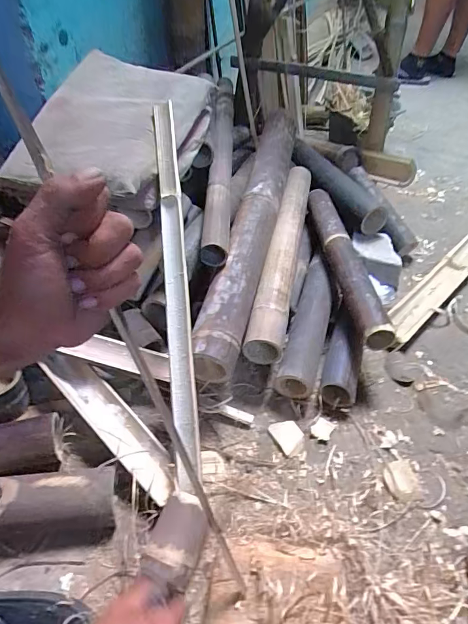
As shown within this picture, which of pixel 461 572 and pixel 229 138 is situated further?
pixel 229 138

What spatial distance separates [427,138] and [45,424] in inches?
58.77

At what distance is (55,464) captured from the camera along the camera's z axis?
59.4 cm

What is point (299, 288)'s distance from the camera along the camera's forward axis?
33.95 inches

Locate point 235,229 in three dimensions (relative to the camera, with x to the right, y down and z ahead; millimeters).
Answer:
(3, -162, 817)

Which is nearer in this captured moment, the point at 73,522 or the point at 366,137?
the point at 73,522

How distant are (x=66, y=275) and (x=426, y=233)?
1025 millimetres

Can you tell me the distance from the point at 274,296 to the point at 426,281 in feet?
1.32

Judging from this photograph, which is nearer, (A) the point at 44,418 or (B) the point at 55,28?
(A) the point at 44,418

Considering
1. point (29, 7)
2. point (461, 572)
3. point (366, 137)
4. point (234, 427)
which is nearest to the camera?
point (461, 572)

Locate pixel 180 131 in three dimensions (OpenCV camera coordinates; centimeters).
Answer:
(-9.9, -33.3, 76.8)

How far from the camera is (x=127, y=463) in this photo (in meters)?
0.60

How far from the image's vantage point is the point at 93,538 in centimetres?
55.7

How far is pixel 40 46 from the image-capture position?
31.71 inches

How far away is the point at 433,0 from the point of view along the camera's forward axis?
1.69 metres

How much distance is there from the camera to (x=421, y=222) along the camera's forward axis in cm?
112.5

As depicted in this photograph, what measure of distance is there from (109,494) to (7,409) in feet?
0.78

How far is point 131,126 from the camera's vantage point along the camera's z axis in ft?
2.47

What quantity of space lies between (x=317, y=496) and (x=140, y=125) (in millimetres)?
693

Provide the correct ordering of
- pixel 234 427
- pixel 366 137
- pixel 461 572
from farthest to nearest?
pixel 366 137, pixel 234 427, pixel 461 572

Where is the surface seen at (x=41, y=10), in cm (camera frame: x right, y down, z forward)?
(-37.2, -58.2, 80.6)

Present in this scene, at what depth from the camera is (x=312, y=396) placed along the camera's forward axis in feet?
2.34

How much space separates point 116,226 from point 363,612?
1.685 feet
